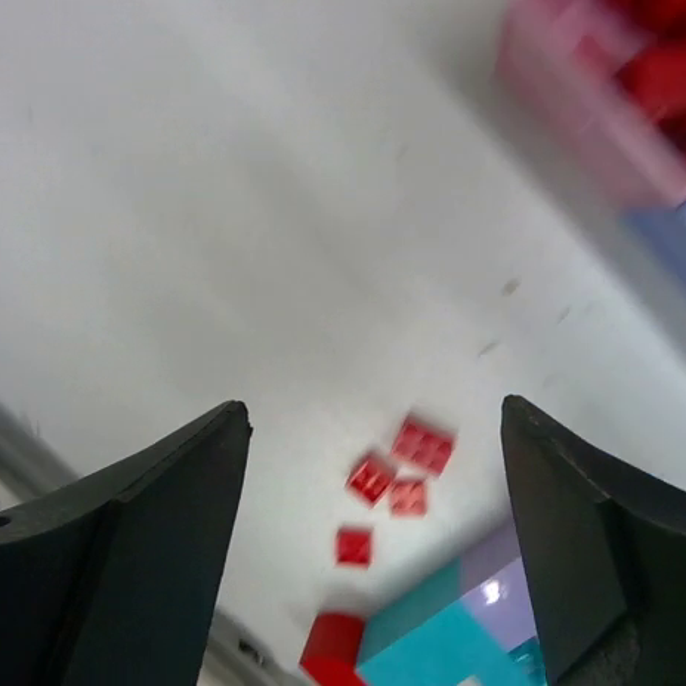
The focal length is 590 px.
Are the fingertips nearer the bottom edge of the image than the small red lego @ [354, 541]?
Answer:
nope
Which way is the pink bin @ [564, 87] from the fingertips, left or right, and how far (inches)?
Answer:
2 inches right
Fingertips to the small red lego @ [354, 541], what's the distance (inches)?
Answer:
~6 inches
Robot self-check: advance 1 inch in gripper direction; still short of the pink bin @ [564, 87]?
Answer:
yep
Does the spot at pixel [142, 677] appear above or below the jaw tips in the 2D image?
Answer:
below
